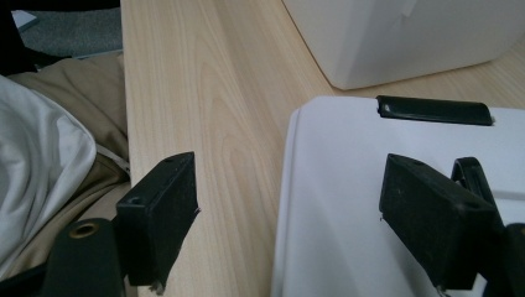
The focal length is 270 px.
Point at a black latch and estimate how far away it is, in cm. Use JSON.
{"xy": [433, 110], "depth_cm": 16.8}
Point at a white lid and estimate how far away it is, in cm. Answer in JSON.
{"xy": [334, 204], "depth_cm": 14.0}
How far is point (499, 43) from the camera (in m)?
0.210
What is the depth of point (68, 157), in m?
0.271
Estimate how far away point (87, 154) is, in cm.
28.1
